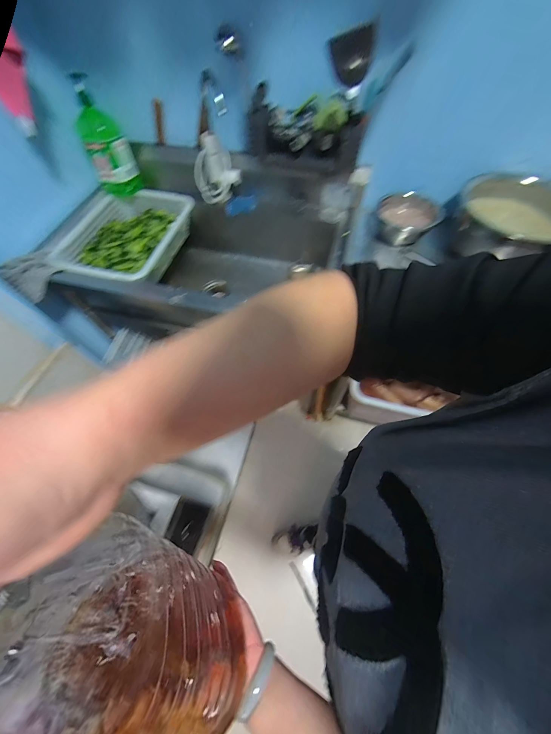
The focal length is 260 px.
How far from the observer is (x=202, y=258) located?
1150 mm

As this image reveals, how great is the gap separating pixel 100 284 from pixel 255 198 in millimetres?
654

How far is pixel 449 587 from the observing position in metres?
0.17

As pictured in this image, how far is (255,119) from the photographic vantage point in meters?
0.82

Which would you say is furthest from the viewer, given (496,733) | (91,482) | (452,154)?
(452,154)

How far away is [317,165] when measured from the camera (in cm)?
86.8

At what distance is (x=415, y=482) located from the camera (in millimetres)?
196

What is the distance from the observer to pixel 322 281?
0.643 ft

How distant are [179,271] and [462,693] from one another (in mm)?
1271

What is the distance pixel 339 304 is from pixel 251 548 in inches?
53.93

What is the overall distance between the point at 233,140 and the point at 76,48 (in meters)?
0.52

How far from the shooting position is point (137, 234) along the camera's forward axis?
3.337 feet

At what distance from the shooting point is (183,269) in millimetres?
1146

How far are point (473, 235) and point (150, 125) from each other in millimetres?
1150

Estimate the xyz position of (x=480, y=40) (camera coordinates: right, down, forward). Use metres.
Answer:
(0.263, -0.418, 0.339)

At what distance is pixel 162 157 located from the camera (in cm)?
105.9

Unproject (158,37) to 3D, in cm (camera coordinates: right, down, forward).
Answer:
(-33.2, -93.7, 75.2)

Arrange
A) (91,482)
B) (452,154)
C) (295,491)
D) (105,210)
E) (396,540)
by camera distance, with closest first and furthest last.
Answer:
(91,482) → (396,540) → (452,154) → (105,210) → (295,491)

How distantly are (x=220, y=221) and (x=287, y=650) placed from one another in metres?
1.72

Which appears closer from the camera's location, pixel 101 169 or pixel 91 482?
pixel 91 482

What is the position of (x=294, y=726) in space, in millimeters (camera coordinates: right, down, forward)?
(20, 368, 271)

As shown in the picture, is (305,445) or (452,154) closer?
(452,154)

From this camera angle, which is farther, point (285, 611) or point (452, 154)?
point (285, 611)
